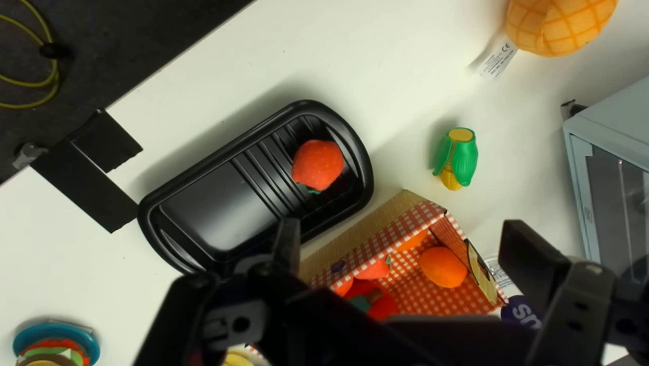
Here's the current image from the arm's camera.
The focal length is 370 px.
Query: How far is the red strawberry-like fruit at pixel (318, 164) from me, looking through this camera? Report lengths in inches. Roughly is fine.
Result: 15 inches
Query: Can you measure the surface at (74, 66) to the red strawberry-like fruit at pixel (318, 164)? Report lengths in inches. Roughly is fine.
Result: 39 inches
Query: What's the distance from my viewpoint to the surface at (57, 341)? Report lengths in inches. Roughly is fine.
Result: 18 inches
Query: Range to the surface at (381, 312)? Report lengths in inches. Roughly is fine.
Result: 19 inches
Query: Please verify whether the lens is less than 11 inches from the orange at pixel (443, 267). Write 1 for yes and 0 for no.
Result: 0
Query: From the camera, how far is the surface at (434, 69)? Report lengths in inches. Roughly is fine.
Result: 16 inches
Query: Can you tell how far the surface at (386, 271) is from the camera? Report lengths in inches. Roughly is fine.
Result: 18 inches
